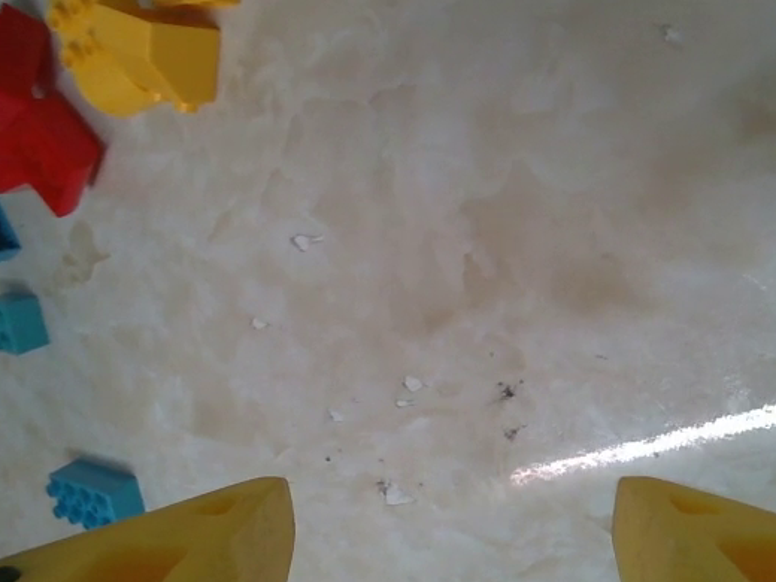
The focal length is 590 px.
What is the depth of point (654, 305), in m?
0.180
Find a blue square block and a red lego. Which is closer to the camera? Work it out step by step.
Blue square block: pixel (12, 321), depth ~ 34.2 cm
Red lego: pixel (33, 139), depth ~ 27.0 cm
Comparison: 27.0 < 34.2
Closer to the camera: red lego
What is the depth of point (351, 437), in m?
0.258
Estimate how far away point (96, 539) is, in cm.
7.0
